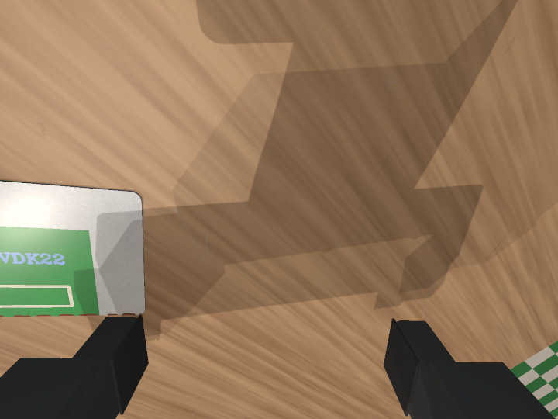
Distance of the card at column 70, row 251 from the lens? 3.9 inches
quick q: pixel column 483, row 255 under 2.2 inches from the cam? nope
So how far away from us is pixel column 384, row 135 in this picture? 4.0 inches
